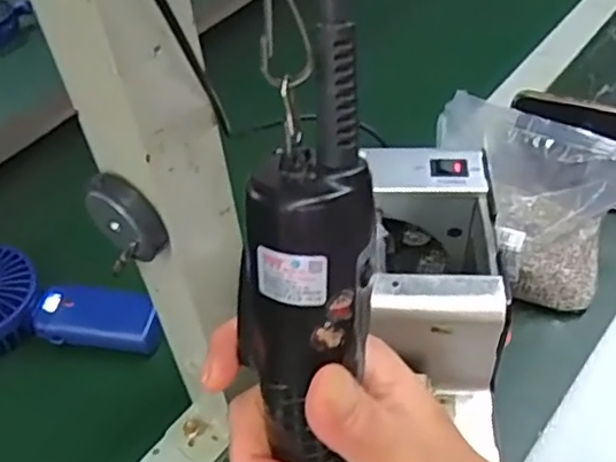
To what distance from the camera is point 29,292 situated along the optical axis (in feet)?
1.672

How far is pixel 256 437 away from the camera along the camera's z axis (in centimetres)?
24.7

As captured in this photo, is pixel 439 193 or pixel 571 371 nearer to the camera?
pixel 439 193

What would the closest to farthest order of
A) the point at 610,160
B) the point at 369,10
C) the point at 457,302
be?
the point at 457,302 → the point at 610,160 → the point at 369,10

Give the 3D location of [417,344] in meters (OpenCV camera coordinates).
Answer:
(0.056, 0.058, 0.349)

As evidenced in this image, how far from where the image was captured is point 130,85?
0.811 feet

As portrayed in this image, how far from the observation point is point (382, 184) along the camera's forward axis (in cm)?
38.3

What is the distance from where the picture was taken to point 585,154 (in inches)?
17.78

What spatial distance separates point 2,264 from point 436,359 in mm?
346

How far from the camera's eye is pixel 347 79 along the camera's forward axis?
0.180m

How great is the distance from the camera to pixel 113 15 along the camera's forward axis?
0.749 feet

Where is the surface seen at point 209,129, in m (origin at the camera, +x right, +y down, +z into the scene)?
(-0.042, -0.043, 0.287)

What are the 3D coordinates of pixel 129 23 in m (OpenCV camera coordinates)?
(-0.062, -0.072, 0.234)

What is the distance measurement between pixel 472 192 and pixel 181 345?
18.6cm

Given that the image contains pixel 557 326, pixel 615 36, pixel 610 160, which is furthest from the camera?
pixel 615 36

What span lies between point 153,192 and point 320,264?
119 mm

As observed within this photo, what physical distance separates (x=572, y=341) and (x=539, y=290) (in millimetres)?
42

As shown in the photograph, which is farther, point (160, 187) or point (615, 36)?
point (615, 36)

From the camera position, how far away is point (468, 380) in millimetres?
364

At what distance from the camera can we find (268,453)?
0.801ft

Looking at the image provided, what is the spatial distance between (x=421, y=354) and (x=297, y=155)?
0.632ft

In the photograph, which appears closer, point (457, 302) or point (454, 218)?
point (457, 302)

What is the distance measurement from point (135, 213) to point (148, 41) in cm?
7.6
